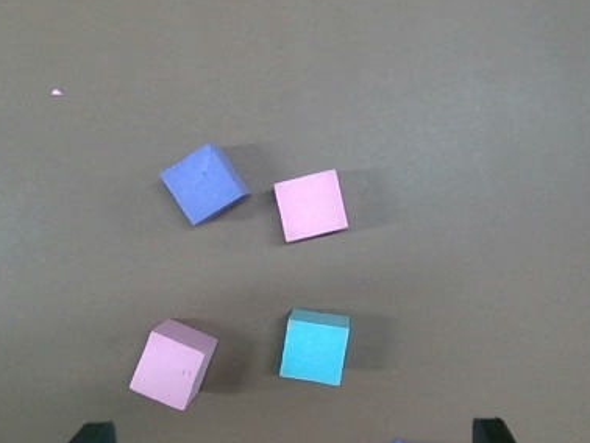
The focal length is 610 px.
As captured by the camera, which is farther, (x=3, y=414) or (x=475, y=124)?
(x=3, y=414)

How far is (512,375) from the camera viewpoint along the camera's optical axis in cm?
63.7

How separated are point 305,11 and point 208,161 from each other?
19.7 cm

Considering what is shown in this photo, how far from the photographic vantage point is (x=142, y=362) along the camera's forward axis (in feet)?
2.010

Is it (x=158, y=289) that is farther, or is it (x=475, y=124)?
(x=158, y=289)

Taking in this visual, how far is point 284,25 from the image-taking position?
64.7cm

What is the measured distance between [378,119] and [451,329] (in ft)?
0.786

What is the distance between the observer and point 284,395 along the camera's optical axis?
2.180 ft

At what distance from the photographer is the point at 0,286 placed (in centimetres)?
68.9

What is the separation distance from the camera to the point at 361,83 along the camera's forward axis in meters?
0.641

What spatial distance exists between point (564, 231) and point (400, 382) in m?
0.239

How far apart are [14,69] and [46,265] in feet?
0.718

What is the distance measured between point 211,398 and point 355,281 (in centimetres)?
20.4

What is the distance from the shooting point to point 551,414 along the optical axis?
0.635 metres

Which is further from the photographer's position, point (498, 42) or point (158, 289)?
point (158, 289)

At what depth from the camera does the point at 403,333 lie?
64.8cm

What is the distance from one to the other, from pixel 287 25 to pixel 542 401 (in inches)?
19.24

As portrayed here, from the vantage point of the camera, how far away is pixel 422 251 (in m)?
0.642

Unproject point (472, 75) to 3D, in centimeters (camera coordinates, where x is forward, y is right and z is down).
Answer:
(62.9, 18.9, -15.6)

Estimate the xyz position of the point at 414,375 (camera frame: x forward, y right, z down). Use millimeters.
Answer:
(649, 130, 166)

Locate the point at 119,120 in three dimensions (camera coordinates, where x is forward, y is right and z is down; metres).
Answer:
(0.669, -0.190, -0.110)
